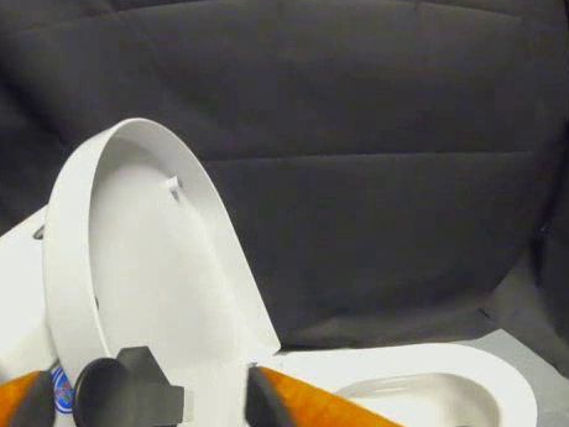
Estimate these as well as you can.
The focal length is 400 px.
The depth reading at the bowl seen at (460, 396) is 482 mm.
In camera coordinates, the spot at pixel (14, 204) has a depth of 780 mm.
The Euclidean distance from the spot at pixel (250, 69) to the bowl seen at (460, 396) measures 731 mm.
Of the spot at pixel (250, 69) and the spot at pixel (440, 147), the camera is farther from the spot at pixel (440, 147).
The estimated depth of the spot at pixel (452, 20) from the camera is 771 mm.
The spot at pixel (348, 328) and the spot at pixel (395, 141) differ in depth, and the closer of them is the spot at pixel (395, 141).
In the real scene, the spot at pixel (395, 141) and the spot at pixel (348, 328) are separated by 560 mm, point to point.
